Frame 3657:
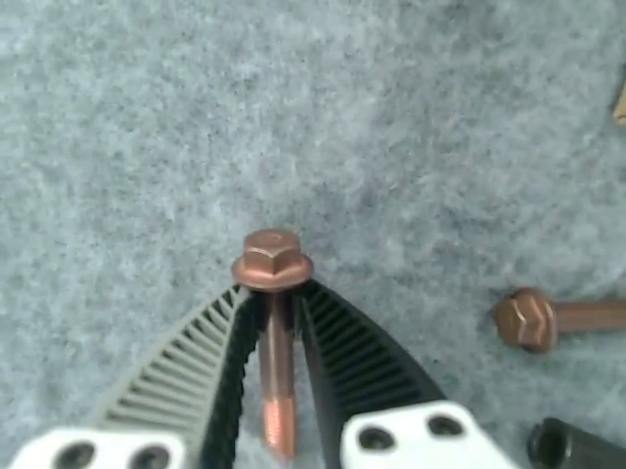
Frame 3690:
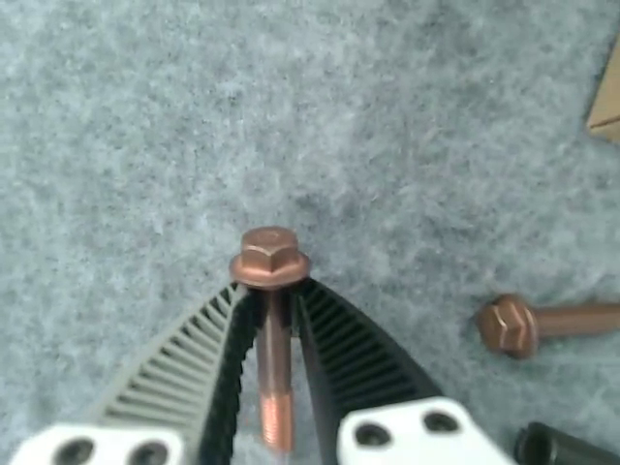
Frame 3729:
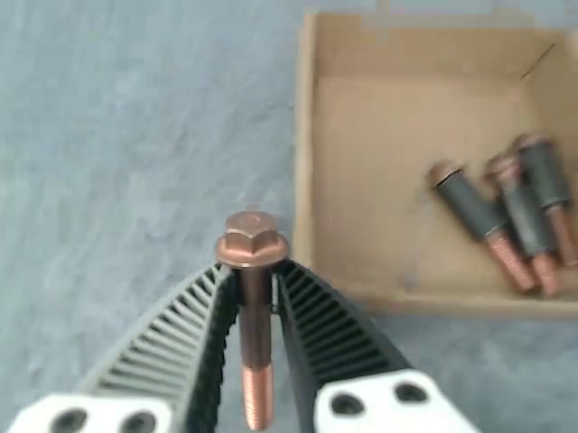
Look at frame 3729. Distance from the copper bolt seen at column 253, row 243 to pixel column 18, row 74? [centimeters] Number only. 23.9
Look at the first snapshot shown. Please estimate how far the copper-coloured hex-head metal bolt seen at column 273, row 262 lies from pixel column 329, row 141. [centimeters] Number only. 5.2
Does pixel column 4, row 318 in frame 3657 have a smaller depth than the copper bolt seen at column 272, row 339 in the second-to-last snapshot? Nope.
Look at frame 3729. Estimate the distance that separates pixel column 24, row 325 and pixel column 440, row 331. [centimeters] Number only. 18.7
